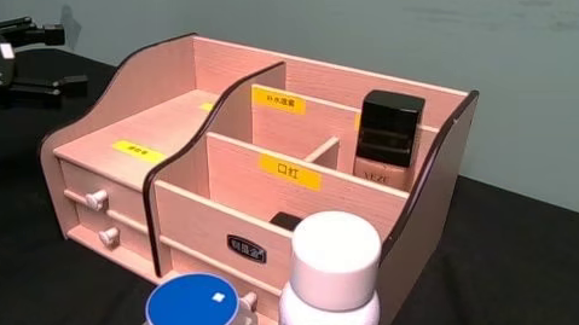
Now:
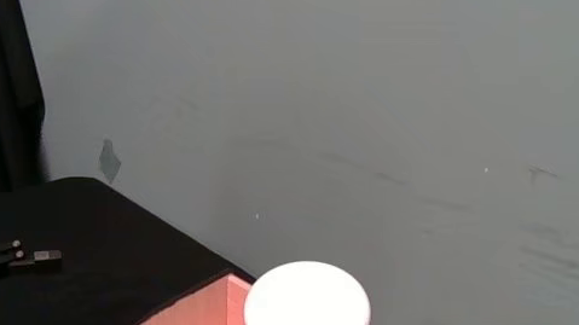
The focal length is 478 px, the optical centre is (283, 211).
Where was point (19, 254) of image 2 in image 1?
[32, 25]
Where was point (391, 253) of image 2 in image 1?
[315, 41]
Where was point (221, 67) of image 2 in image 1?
out of view
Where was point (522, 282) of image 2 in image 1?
[405, 35]
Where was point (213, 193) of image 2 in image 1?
[169, 32]
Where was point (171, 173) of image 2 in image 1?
[129, 23]
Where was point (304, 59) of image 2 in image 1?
out of view
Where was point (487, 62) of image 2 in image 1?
out of view
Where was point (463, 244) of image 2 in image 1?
[364, 17]
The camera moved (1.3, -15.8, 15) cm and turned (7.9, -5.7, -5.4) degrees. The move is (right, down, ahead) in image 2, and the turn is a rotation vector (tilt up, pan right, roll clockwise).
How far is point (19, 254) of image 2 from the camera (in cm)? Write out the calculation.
In image 1: (32, 25)
Lens distortion: small
Without the rotation = (32, 25) rotated by (-7.9, 5.7, 5.4) degrees = (113, 85)
Shift in y = 85 − 254 = -169 px
Pixels from centre = 85 − 211 = -126 px
Depth = (focal length × move down − pixels from centre × move ahead) ÷ shift = (478 × (-15.8) − (-126) × 15) ÷ (-169) = (-7552.4 − (-1890)) ÷ (-169) = -5662.4 ÷ (-169) = 33.5 cm
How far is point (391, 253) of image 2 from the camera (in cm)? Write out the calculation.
In image 1: (315, 41)
Lens distortion: small
Without the rotation = (315, 41) rotated by (-7.9, 5.7, 5.4) degrees = (374, 116)
Shift in y = 116 − 253 = -137 px
Pixels from centre = 116 − 211 = -95 px
Depth = (focal length × move down − pixels from centre × move ahead) ÷ shift = (478 × (-15.8) − (-95) × 15) ÷ (-137) = (-7552.4 − (-1425)) ÷ (-137) = -6127.4 ÷ (-137) = 44.7 cm
